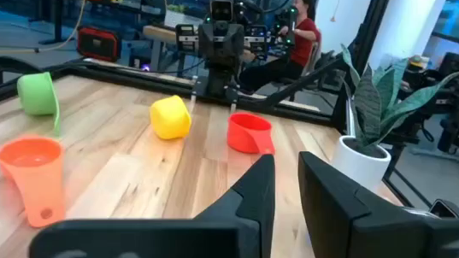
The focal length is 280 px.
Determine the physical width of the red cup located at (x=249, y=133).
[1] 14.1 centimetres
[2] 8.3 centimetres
2

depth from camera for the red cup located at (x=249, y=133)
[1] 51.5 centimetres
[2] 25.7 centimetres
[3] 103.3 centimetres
1

